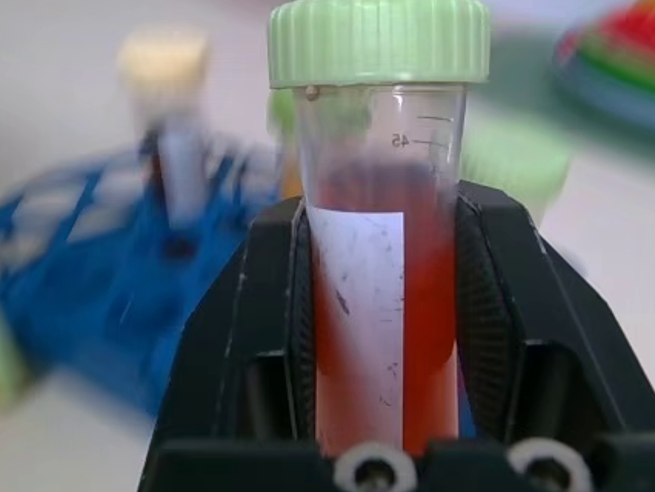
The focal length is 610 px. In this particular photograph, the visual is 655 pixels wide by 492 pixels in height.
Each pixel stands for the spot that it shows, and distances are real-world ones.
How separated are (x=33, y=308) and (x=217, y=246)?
0.241 ft

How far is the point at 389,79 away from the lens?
7.8 cm

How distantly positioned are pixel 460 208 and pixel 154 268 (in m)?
0.174

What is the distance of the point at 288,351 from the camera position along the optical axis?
6.7 cm

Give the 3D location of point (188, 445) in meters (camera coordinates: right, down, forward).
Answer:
(-0.014, 0.020, 0.062)

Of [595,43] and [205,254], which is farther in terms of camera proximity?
[595,43]

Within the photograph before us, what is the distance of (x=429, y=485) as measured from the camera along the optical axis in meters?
0.056

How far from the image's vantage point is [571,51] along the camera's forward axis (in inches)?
19.62

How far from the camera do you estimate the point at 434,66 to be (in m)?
0.079

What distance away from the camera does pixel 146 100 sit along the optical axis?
0.790 ft

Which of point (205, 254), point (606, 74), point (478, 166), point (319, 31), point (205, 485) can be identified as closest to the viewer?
point (205, 485)

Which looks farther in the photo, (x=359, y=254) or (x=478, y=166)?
(x=478, y=166)

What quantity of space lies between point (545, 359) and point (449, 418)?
3.9cm

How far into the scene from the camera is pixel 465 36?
0.081 meters

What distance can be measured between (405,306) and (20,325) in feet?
0.638

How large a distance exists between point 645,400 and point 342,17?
5.7 centimetres

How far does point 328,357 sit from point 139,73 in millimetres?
175

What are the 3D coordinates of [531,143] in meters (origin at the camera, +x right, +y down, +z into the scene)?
(0.063, -0.032, 0.187)

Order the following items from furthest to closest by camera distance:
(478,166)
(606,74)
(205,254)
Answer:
(606,74)
(205,254)
(478,166)

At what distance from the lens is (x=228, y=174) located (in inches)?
11.28

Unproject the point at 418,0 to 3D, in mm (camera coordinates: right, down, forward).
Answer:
(12, -32, 76)

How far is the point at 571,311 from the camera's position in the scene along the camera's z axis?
0.070 m
